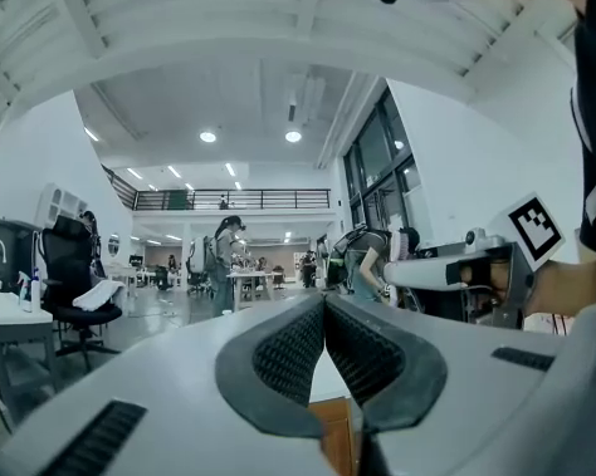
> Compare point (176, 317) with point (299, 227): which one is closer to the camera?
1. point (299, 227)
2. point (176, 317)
2
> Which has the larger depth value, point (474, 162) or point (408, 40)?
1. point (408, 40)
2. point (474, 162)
2
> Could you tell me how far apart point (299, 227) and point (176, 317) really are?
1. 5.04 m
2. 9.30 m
1
